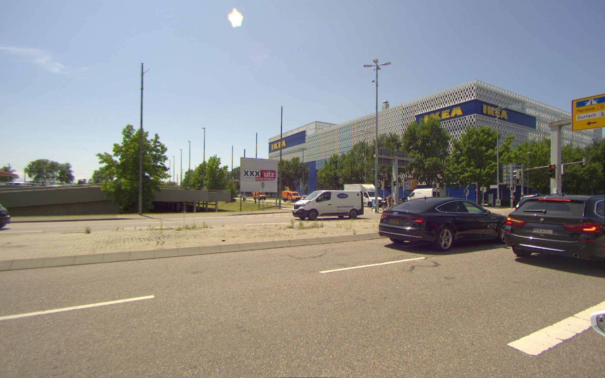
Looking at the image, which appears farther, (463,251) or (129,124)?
(129,124)

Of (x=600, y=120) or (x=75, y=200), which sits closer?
(x=600, y=120)

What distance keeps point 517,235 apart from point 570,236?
3.16ft

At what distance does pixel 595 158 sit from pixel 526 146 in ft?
106

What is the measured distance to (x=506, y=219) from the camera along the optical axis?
271 inches

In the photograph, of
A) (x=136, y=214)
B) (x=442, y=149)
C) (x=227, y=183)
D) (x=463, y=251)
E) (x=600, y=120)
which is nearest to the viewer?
(x=463, y=251)

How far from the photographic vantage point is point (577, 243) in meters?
5.77

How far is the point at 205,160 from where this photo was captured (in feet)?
240

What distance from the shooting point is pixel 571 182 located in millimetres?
77342

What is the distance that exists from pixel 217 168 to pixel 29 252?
7044 cm

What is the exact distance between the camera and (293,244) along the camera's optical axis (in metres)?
8.76

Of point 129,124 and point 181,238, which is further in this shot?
point 129,124

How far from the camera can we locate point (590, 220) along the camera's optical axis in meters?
5.86

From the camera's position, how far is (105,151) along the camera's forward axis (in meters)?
27.4

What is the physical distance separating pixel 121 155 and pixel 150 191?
518 centimetres

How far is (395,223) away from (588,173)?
257 feet

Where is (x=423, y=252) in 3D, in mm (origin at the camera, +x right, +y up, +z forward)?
(2928, -1435, 7615)

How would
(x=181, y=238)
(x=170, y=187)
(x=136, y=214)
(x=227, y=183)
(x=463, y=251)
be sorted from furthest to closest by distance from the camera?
(x=227, y=183), (x=170, y=187), (x=136, y=214), (x=181, y=238), (x=463, y=251)

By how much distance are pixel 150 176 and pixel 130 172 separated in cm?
161

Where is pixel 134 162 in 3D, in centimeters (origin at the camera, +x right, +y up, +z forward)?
(-1543, 252, 2803)

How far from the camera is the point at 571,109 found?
1824 centimetres

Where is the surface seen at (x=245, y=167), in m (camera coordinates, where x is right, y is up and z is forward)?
(-7.55, 2.95, 39.76)

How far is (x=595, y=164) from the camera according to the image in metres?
75.7
